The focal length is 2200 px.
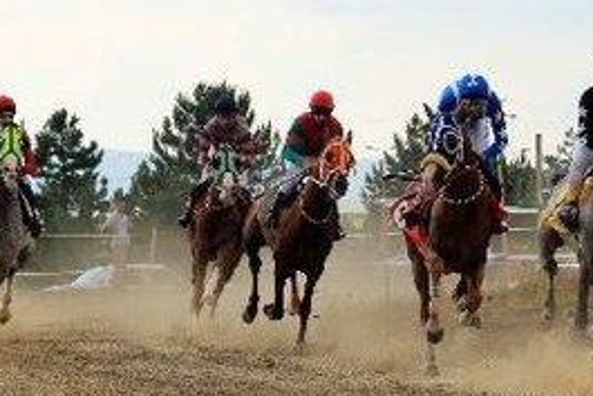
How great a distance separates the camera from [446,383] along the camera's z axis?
20273 millimetres

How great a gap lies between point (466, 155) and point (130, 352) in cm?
508

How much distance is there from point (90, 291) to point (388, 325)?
13.8 metres

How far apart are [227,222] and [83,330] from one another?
3.08 metres

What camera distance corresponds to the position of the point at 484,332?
27.2 meters

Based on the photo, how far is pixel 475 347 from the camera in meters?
24.4

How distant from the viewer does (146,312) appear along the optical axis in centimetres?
3480

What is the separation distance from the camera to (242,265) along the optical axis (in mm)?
44777

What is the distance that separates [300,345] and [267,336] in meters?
2.71

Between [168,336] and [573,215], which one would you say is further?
[168,336]

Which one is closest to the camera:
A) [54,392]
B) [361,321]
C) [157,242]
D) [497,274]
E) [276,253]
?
[54,392]

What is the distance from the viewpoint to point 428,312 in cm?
2199

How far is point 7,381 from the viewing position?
65.4 ft

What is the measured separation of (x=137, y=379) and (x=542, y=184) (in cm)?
1510

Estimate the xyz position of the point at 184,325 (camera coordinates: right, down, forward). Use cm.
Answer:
(-158, 181, 3116)

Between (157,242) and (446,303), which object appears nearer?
(446,303)

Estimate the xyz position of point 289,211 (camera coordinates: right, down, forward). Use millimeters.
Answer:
(-79, 158, 25803)

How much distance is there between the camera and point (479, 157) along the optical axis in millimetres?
21970

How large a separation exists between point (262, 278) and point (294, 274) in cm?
1788

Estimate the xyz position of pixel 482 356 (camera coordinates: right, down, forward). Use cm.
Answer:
(198, 170, 2343)

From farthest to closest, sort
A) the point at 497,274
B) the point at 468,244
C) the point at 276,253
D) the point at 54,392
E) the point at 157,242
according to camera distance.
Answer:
the point at 157,242, the point at 497,274, the point at 276,253, the point at 468,244, the point at 54,392

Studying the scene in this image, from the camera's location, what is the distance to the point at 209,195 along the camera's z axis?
2881 centimetres

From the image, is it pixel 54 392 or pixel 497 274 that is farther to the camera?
pixel 497 274
